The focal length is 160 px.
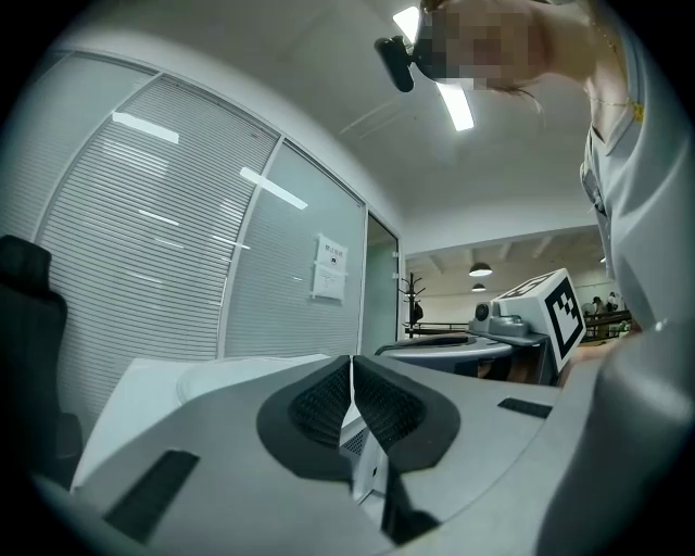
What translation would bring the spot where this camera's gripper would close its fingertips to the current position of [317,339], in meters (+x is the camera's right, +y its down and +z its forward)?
(-0.225, 0.381, 0.977)

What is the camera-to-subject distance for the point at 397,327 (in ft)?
7.031

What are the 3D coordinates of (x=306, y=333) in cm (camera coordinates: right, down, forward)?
(-27.6, 37.4, 102.3)

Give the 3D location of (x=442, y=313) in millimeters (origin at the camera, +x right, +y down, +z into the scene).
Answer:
(2185, 849, 3479)

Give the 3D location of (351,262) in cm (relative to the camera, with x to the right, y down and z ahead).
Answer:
(2.1, -13.2, 144.5)

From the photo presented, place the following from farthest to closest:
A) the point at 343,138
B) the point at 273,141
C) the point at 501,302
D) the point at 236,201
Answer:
the point at 343,138 > the point at 273,141 > the point at 236,201 > the point at 501,302

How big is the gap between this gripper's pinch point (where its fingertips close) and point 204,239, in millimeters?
888

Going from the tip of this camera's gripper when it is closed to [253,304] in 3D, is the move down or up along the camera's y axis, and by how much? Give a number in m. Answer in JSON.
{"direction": "down", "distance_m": 0.093}

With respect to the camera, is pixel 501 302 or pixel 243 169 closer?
pixel 501 302

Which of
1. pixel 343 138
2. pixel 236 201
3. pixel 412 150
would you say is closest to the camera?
pixel 236 201

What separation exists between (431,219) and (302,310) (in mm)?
2356

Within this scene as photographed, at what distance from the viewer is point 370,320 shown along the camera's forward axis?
5.618ft

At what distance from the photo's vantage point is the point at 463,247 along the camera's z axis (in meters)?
2.048

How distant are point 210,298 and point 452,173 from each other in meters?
3.395

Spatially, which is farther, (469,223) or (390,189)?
(390,189)

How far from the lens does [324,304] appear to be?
1.160 m

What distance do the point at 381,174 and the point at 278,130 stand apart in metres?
1.656

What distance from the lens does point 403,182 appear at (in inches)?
105.38

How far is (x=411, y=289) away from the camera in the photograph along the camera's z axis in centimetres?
210.0

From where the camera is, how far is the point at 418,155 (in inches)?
79.70

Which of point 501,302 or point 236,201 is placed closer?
point 501,302

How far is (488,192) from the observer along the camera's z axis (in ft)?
6.053

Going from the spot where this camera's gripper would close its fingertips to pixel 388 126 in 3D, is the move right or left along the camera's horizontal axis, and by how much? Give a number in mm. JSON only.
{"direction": "right", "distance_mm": 488}

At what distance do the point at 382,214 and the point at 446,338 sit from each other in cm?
209.9

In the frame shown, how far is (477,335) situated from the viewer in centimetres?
13.9

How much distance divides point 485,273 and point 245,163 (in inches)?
166.24

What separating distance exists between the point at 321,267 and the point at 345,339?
24.45 inches
